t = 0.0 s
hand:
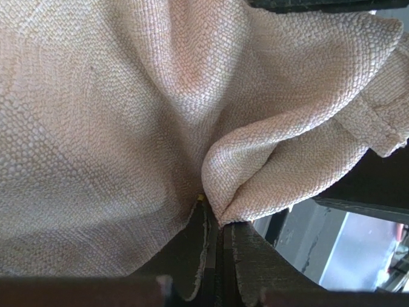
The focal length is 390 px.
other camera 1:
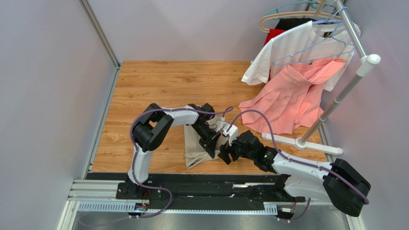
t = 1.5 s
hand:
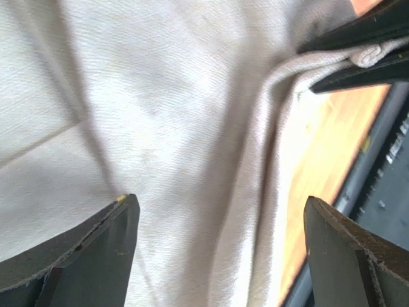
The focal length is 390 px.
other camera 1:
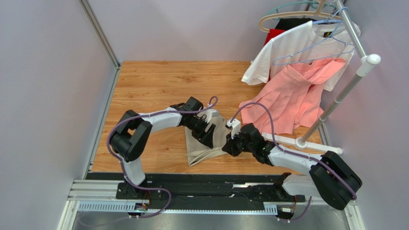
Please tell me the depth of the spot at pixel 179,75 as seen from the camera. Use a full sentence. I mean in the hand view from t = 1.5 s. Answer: From the look of it, the spot at pixel 179,75 is 16 cm from the camera.
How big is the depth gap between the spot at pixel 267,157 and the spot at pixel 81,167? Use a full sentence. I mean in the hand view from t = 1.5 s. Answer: Along the optical axis, the spot at pixel 267,157 is offset behind the spot at pixel 81,167 by 3 cm.
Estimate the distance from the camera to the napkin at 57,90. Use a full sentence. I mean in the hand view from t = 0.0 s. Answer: The distance from the camera to the napkin at 57,90 is 10 cm.
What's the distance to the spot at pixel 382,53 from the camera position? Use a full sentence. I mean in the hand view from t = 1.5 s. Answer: The spot at pixel 382,53 has a depth from the camera of 14 cm.
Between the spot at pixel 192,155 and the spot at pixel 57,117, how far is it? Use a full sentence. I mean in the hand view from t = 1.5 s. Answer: Between the spot at pixel 57,117 and the spot at pixel 192,155, the distance is 6 cm.
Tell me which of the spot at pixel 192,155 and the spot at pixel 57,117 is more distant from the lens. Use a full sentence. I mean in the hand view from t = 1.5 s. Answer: Comparing the spot at pixel 192,155 with the spot at pixel 57,117, the object at greater depth is the spot at pixel 192,155.
